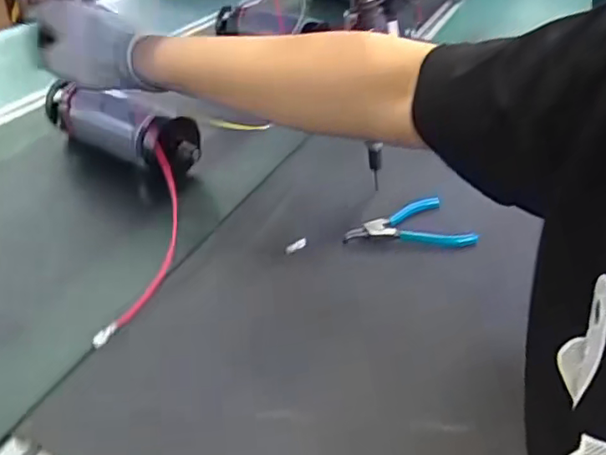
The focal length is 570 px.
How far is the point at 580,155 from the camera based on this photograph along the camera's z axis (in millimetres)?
296

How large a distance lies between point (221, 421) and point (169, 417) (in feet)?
0.13

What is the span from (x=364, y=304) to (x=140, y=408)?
0.698 ft

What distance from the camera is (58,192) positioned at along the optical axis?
674 mm

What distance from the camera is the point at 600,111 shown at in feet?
0.94

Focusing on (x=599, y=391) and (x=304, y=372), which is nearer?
(x=599, y=391)

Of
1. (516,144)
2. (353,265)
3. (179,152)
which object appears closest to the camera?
(516,144)

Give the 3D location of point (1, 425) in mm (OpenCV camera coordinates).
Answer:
(-221, 145, 417)

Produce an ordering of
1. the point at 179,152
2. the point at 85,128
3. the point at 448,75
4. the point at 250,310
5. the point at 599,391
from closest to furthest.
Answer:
the point at 599,391 → the point at 448,75 → the point at 250,310 → the point at 179,152 → the point at 85,128

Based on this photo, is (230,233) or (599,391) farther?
(230,233)

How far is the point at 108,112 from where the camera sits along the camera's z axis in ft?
2.42

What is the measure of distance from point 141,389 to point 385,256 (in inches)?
10.75

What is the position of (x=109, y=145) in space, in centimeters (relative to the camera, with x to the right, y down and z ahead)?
(-24.7, -10.5, 72.9)

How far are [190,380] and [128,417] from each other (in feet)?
0.17

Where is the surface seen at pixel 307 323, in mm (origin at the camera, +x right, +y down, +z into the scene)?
(4, 84, 498)

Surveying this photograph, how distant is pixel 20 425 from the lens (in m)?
0.41

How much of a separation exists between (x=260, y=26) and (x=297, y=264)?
0.60 meters

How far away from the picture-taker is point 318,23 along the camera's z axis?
0.92 meters

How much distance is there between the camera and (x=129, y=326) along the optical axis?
18.79 inches

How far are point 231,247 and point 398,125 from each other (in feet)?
0.69

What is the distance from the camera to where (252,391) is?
43.6 cm

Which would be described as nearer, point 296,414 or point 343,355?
point 296,414

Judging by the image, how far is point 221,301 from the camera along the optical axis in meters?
0.51
